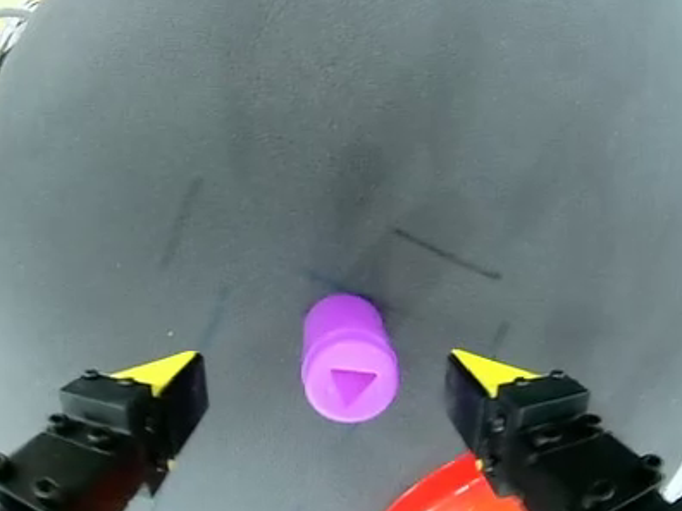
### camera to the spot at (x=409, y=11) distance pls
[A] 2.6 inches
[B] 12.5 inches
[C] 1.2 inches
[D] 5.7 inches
[D] 5.7 inches

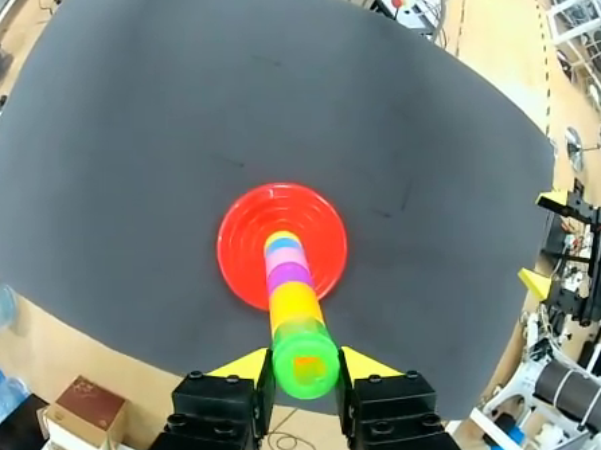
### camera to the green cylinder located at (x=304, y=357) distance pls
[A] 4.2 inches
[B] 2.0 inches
[A] 4.2 inches

